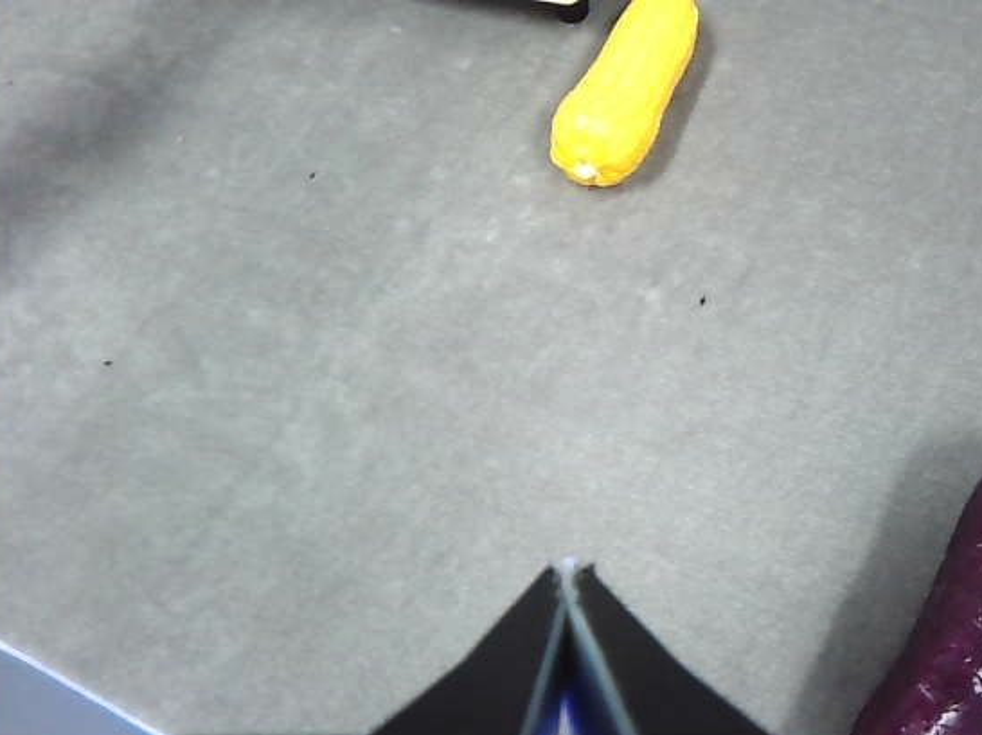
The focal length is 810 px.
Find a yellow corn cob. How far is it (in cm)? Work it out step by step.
Location: (626, 92)
Edges: (588, 68), (667, 107)
Apparent size = sqrt((667 - 588)**2 + (107 - 68)**2) = 88 px
Physical size ~ 4.1 cm
Depth = focal length * physical size / apparent size = 810 * 4.1 / 88 = 37.7 cm
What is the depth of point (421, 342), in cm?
36.5
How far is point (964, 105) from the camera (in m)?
0.398
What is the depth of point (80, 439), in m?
0.357
